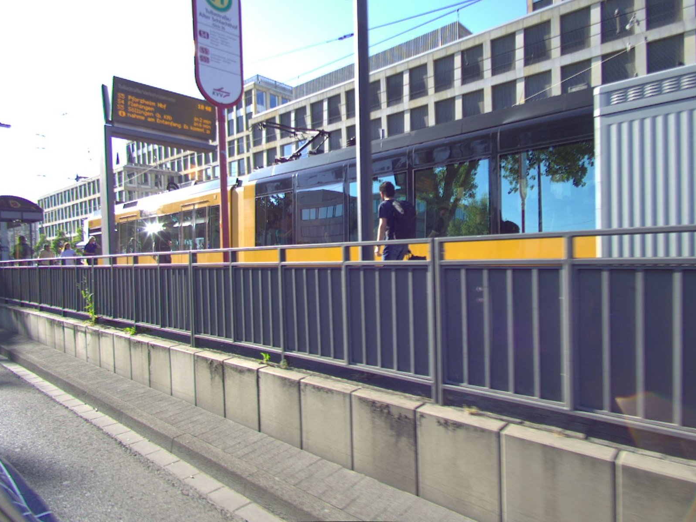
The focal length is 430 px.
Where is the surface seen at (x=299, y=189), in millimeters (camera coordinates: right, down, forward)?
(-1146, -1644, 10243)

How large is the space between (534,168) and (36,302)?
397 inches

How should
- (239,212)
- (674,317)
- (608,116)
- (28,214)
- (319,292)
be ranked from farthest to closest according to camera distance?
1. (28,214)
2. (239,212)
3. (319,292)
4. (608,116)
5. (674,317)

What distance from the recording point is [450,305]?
7.98ft

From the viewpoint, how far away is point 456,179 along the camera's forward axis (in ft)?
33.4

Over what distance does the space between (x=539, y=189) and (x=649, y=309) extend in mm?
7722

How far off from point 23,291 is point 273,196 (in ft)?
18.2

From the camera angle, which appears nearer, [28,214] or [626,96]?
[626,96]

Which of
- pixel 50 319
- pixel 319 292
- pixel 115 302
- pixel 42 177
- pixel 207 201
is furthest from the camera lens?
pixel 42 177

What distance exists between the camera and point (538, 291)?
2154 millimetres

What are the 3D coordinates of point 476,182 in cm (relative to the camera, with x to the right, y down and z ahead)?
(292, -174, 978)

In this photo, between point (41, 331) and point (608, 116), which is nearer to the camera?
point (608, 116)

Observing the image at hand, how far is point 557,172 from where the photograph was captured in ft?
28.4

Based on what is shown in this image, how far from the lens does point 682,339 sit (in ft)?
5.80

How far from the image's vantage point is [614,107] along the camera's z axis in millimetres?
2383

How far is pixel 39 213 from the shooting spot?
557 inches

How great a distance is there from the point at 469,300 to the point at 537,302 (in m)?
0.36

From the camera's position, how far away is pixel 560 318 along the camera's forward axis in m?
2.08

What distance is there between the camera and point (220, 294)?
13.2ft

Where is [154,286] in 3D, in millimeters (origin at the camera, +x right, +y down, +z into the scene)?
(-2205, 287, 4970)

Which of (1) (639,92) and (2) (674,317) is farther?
(1) (639,92)

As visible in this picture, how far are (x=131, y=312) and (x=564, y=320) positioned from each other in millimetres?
4989

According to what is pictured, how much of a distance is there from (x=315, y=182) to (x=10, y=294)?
717cm
